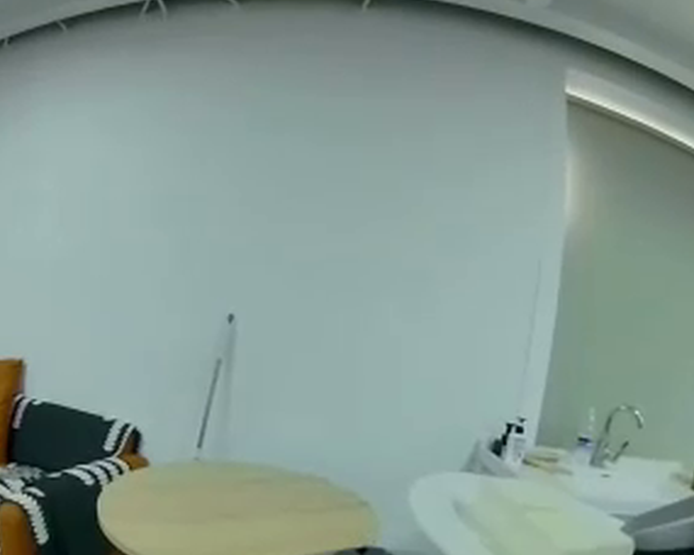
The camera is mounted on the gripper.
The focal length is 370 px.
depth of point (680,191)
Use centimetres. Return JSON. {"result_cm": 145.9}
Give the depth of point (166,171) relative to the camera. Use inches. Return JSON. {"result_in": 58.9}
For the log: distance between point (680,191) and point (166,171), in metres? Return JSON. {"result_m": 2.342}
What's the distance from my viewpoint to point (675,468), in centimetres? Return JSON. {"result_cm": 106.0}
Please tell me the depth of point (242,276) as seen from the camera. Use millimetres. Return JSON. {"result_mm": 1377}
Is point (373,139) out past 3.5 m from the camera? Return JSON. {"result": false}
